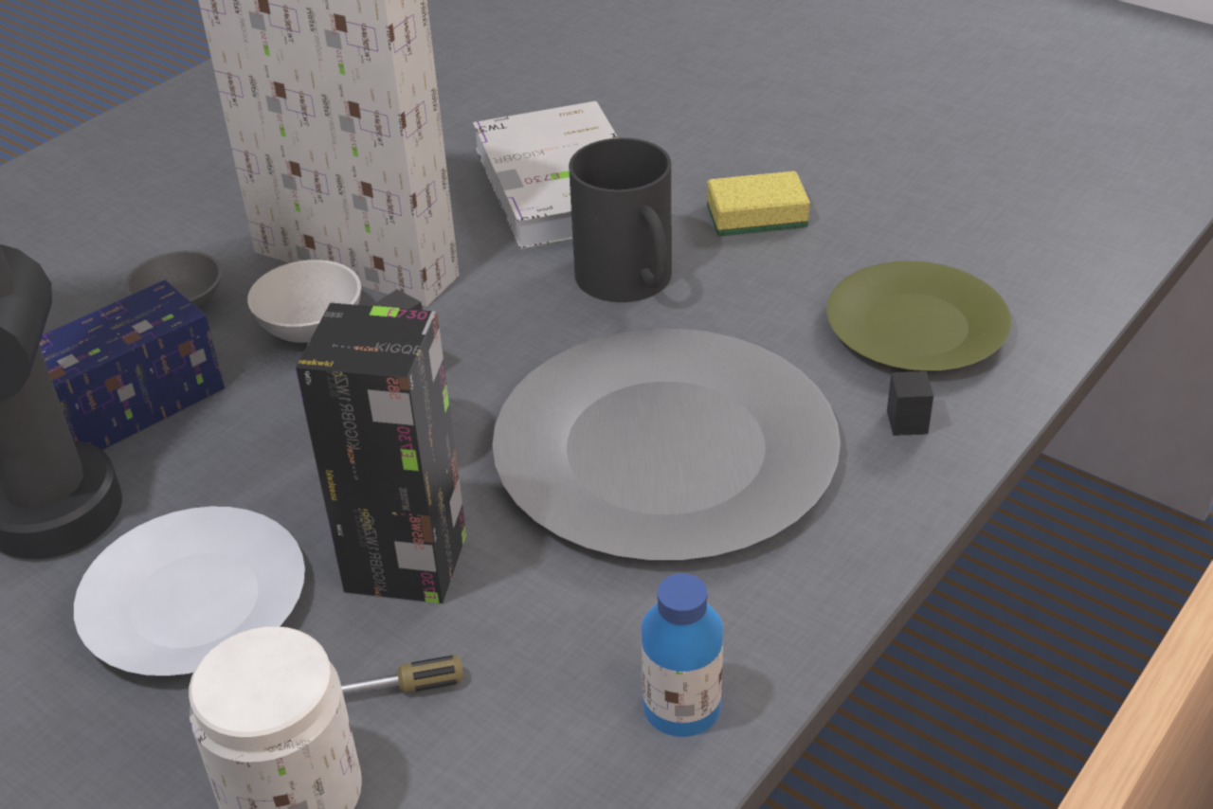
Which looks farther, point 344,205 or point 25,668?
point 344,205

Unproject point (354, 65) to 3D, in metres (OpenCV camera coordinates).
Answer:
(-0.198, -0.267, 1.169)

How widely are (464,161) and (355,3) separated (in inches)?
14.33

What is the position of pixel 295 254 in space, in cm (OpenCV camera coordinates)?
(-28.2, -13.6, 134.5)

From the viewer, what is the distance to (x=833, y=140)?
1.493 metres

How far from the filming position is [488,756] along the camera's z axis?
3.072 feet

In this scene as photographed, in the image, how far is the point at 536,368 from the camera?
1207mm

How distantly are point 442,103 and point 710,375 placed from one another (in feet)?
1.773

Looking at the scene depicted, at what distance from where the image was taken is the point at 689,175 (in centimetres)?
145.1

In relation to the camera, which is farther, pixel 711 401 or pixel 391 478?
pixel 711 401

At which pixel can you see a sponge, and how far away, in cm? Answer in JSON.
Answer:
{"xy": [757, 203], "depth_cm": 135.8}

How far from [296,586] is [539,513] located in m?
0.180

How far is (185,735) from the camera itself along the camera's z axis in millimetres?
956

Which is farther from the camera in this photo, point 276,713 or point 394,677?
point 394,677

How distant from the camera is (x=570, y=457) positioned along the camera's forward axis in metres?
1.141

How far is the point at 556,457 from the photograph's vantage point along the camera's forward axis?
1.137m

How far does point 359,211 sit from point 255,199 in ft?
0.393

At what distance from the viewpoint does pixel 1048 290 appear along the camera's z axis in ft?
4.235

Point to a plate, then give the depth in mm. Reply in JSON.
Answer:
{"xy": [918, 315], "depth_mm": 1262}
